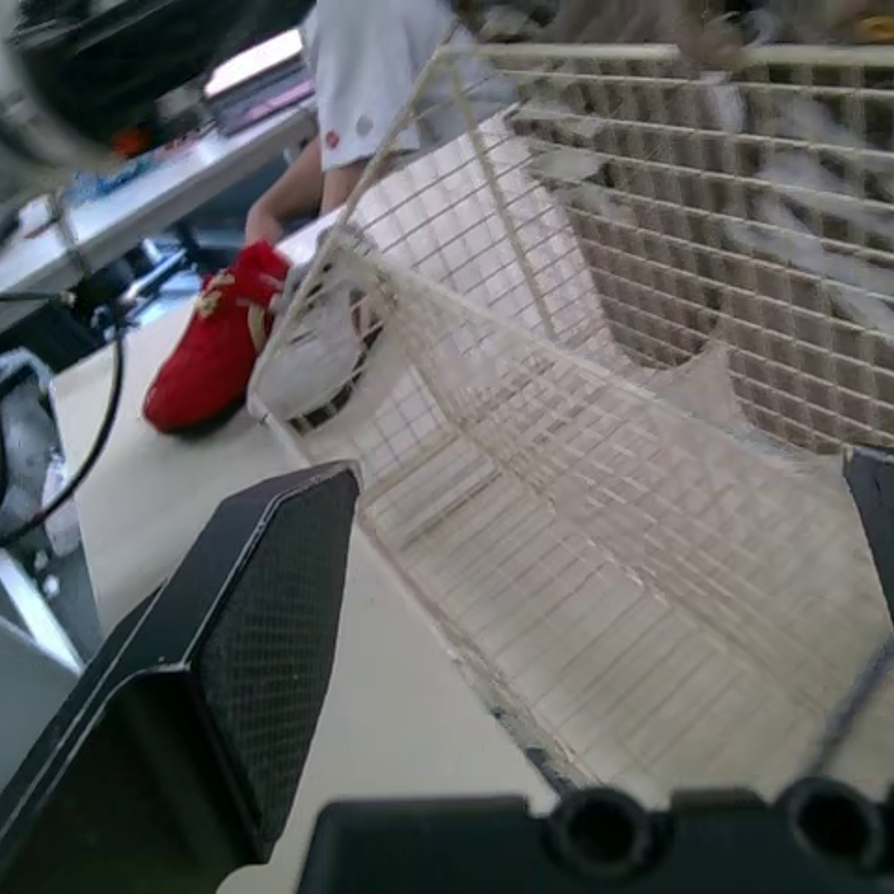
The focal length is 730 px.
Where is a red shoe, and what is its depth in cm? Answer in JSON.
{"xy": [202, 382], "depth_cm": 49.3}
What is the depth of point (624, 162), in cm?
23.5
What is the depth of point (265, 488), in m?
0.082
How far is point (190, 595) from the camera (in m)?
0.065
